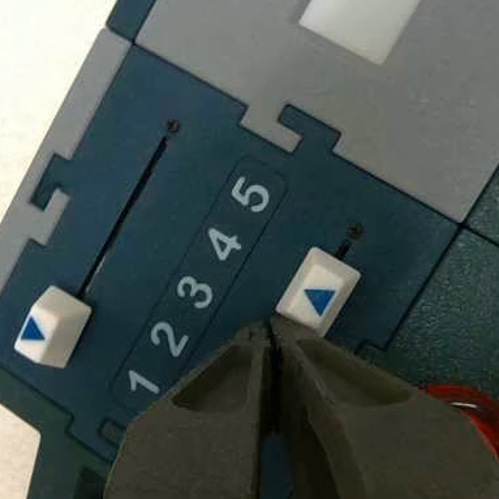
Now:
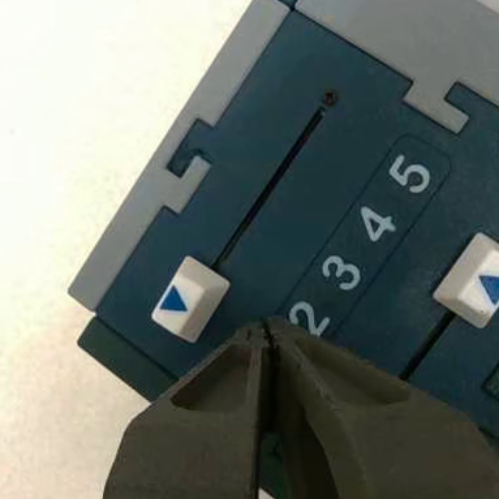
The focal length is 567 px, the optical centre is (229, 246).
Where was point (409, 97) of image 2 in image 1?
[245, 120]
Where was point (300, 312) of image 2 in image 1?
[160, 332]
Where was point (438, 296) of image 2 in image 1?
[280, 309]
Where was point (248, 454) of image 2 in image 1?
on the gripper
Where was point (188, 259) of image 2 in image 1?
[50, 290]
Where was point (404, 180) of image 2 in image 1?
[245, 200]
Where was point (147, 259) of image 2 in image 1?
[18, 291]
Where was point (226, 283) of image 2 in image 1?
[87, 309]
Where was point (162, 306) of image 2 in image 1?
[22, 337]
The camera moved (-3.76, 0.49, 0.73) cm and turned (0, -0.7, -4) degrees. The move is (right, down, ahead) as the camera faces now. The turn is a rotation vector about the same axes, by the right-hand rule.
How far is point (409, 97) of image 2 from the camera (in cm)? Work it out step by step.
In image 1: (245, 120)
Lens distortion: small
With the camera's turn undone = (245, 120) rotated by (0, 0.7, 4) degrees = (261, 122)
Disparity in x = 261 − 409 = -148 px
Pixels from centre = 261 − 229 = 32 px
Depth = (focal length × move right − pixels from centre × move ahead) / disparity = (567 × (-3.76) − 32 × 0.73) / (-148) = (-2131.92 − 23.36) / (-148) = -2155.28 / (-148) = 14.6 cm
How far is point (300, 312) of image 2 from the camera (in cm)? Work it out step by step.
In image 1: (160, 332)
Lens distortion: small
With the camera's turn undone = (160, 332) rotated by (0, 0.7, 4) degrees = (161, 327)
Disparity in x = 161 − 300 = -139 px
Pixels from centre = 161 − 229 = -68 px
Depth = (focal length × move right − pixels from centre × move ahead) / disparity = (567 × (-3.76) − (-68) × 0.73) / (-139) = (-2131.92 − (-49.64)) / (-139) = -2082.28 / (-139) = 15.0 cm
